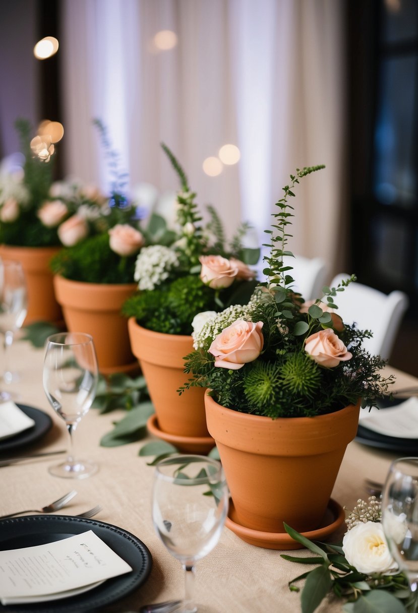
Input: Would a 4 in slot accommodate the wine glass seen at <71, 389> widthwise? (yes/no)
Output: Yes.
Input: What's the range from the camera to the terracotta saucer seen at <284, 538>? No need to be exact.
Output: 45 in.
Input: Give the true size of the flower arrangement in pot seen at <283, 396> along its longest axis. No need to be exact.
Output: 17 in.
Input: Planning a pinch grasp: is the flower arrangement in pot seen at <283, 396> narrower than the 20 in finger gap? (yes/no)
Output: Yes.
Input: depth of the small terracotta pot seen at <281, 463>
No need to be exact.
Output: 45 in.
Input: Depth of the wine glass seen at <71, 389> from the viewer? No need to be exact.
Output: 52 in.
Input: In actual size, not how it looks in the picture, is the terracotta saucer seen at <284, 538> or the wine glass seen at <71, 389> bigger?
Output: The wine glass.
